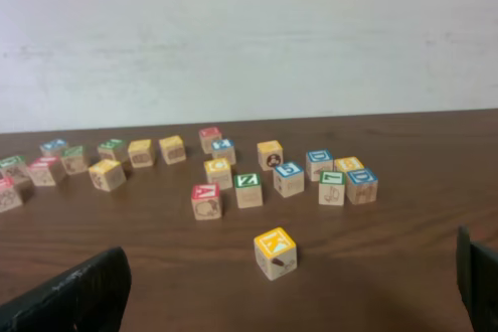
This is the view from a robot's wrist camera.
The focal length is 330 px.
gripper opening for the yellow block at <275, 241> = 28 mm
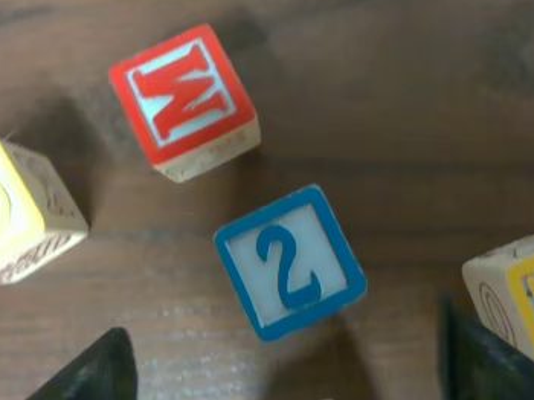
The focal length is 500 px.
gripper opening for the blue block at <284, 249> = 29 mm
